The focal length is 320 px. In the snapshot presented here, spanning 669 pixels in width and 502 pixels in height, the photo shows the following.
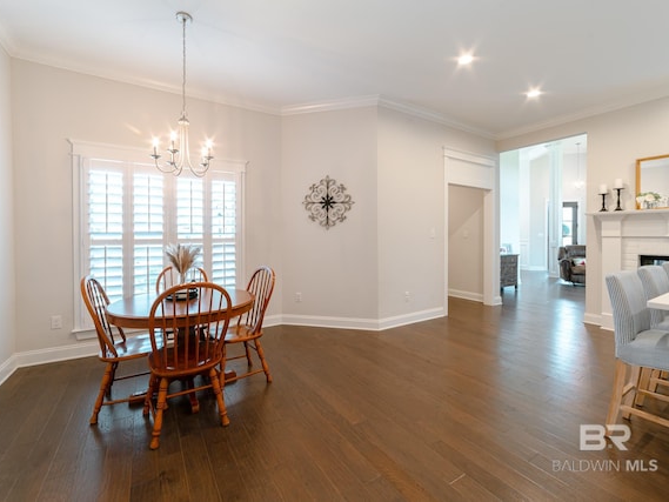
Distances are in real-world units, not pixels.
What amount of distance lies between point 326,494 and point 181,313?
133cm

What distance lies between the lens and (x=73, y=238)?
3012mm

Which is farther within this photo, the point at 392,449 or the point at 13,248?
the point at 13,248

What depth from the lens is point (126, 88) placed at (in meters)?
3.26

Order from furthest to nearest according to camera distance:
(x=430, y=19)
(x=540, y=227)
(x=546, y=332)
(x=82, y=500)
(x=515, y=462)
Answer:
(x=540, y=227)
(x=546, y=332)
(x=430, y=19)
(x=515, y=462)
(x=82, y=500)

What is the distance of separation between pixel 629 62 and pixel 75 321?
6.02 m

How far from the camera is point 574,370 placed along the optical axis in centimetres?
285

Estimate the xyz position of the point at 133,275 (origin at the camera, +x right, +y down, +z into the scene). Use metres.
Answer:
(-2.12, 0.26, 3.27)

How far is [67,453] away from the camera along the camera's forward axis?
5.51ft

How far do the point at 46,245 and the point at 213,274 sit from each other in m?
1.58

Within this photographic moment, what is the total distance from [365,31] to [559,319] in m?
4.46

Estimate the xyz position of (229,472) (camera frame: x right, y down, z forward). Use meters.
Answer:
(-0.53, 1.12, 1.59)

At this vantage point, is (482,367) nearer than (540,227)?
Yes

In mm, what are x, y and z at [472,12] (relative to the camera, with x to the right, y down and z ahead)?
(1042, -1820, 2482)

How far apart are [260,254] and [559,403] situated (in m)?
3.27

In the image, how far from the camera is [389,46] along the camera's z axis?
2.92 meters

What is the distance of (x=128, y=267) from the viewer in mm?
3245

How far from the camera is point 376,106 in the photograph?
13.1ft

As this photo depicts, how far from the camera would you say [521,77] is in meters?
3.53

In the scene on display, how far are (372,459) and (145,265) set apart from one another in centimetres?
291

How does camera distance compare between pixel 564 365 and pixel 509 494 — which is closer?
pixel 509 494

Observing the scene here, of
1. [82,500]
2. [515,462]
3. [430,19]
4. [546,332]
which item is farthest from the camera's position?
[546,332]

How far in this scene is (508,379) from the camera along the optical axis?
2679 mm
